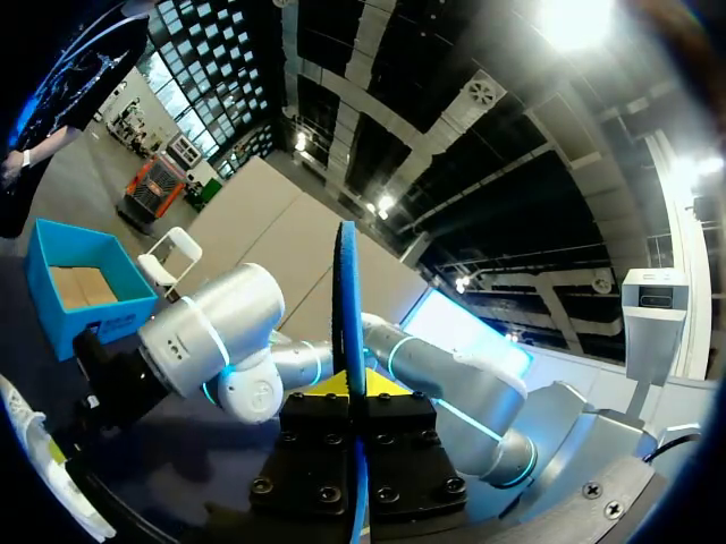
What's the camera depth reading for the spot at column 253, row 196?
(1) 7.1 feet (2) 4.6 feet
1
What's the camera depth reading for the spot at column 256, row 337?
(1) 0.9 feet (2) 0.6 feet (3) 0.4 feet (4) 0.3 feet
1
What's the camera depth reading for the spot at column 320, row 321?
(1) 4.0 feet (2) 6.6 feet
2
